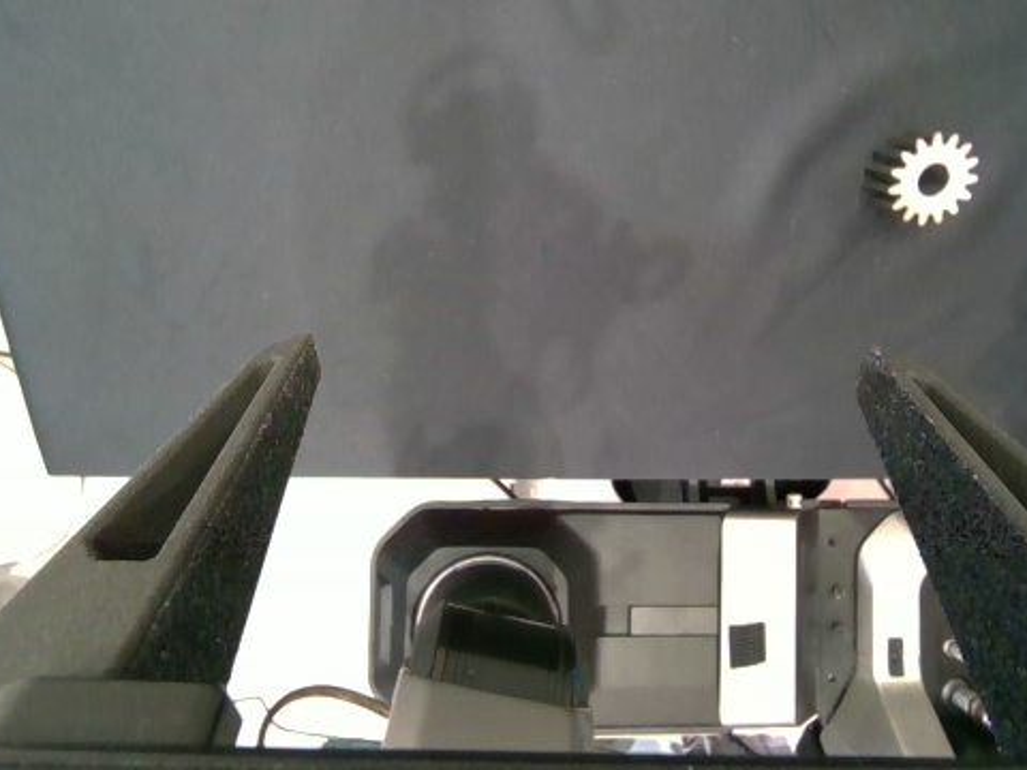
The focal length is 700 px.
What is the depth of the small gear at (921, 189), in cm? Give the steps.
Physical size ≈ 4.1 cm
Edge pixels: (921, 135), (921, 225)
Size in pixels = 225 − 135 = 90 px
Distance = focal length × physical size ÷ size in pixels = 700 × 4.1 ÷ 90 = 31.9 cm
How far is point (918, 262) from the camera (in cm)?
36.1
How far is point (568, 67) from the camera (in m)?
0.318
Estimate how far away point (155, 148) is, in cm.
32.2
